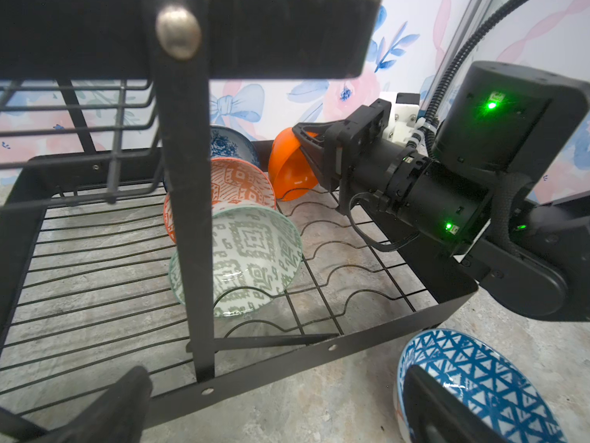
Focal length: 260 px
Calculate the distance from the point at (171, 102) to the point at (458, 25).
a: 72.7 cm
b: 50.1 cm
Answer: a
whats closer to the camera the point at (465, 226) or the point at (202, 392)
a: the point at (465, 226)
b: the point at (202, 392)
Answer: b
ok so the point at (458, 25) and the point at (17, 434), which one is further away from the camera in this shot
a: the point at (17, 434)
b: the point at (458, 25)
Answer: b
